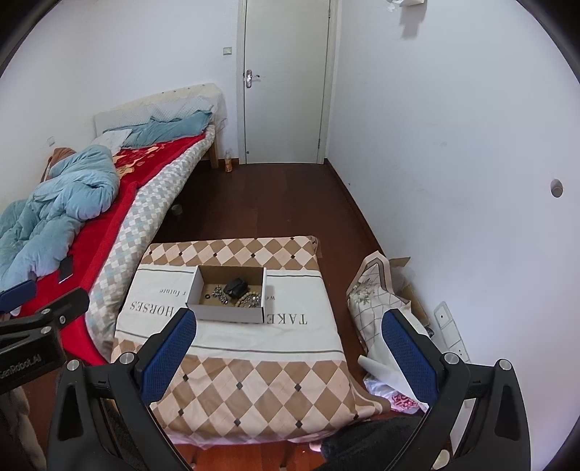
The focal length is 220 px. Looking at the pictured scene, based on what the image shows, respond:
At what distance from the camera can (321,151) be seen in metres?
2.28

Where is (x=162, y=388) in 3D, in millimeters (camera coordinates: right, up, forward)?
(-52, -58, 68)

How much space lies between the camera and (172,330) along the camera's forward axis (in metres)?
0.09

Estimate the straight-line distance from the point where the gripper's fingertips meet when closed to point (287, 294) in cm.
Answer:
45.7

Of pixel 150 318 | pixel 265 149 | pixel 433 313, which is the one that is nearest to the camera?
pixel 150 318

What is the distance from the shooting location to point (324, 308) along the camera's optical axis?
549 millimetres

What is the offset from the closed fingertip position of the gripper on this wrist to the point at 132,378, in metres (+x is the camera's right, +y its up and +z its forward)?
(-0.058, -0.012, -0.073)

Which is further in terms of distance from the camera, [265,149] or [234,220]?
[265,149]

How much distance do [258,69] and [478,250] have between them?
219.5cm

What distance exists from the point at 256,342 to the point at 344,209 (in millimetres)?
1451

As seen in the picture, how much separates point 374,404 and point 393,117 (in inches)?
49.65

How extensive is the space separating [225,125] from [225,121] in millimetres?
44

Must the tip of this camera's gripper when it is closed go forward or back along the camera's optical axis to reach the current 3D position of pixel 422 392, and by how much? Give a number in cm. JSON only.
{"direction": "back", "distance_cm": 6.5}

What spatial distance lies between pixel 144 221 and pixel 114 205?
8.19 inches

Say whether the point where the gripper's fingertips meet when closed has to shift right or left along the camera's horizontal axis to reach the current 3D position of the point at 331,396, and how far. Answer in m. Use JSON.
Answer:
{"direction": "right", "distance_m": 0.088}

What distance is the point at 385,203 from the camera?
1.20 m

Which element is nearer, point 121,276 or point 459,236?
point 121,276

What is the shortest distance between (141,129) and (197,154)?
3.098ft

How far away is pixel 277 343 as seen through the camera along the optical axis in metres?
0.47

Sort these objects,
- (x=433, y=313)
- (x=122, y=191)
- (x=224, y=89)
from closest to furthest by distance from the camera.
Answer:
(x=433, y=313) → (x=122, y=191) → (x=224, y=89)

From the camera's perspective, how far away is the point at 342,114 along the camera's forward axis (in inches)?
66.33

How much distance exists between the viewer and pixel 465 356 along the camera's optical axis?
21.04 inches

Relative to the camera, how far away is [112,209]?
2.470 feet

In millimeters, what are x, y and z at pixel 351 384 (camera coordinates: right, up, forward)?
(144, -314, 427)

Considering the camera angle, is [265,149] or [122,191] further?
[265,149]

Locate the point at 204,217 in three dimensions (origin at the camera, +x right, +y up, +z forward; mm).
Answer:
(-615, 214, 1566)

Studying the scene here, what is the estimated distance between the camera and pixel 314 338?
487 mm
